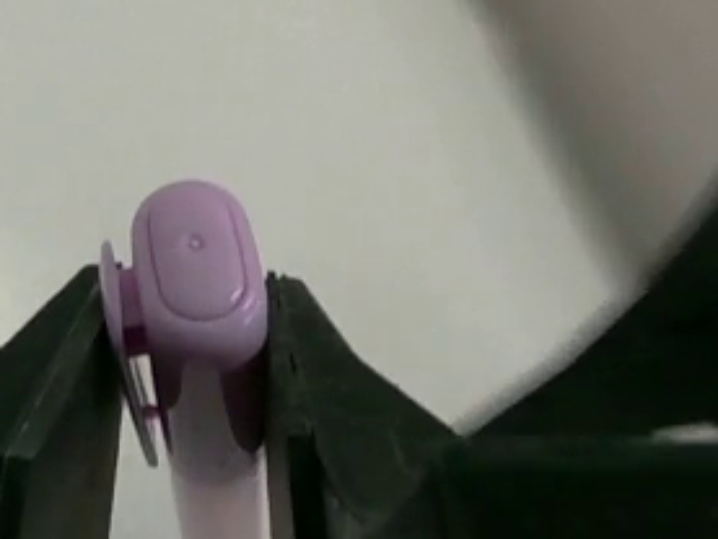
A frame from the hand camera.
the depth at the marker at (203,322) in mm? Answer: About 124 millimetres.
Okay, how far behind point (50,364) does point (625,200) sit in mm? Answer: Close to 711 millimetres.
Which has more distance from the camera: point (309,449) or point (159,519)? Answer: Point (159,519) lies farther out.
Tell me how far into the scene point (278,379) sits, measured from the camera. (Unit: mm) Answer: That's 102 millimetres.
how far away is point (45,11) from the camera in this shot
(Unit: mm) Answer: Looks like 497 millimetres.
